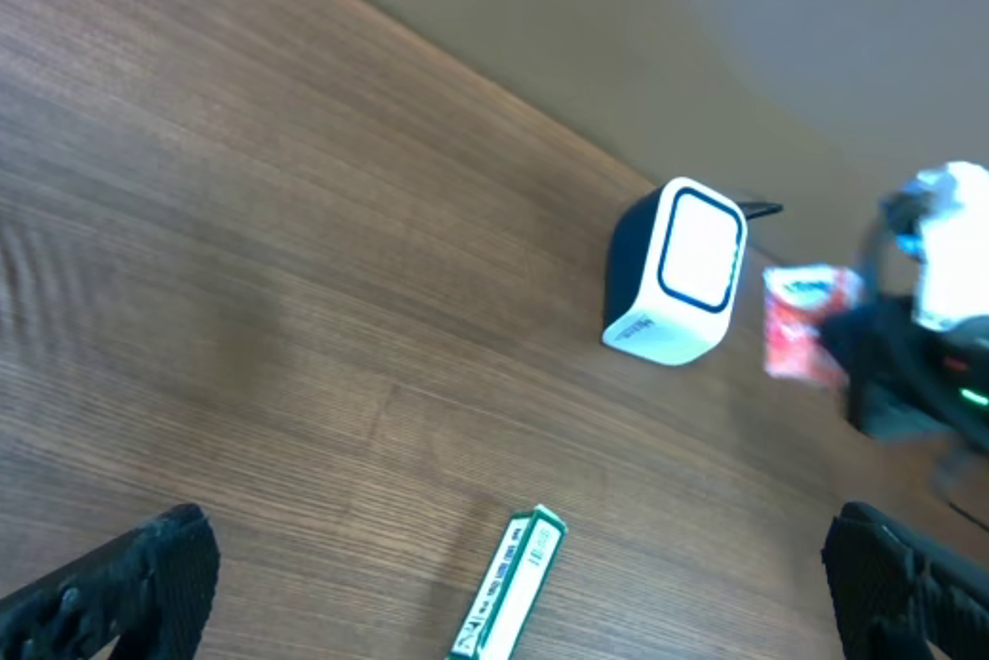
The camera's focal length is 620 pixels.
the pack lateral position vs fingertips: Right 0.177 meters
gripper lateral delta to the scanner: Right 0.113 meters
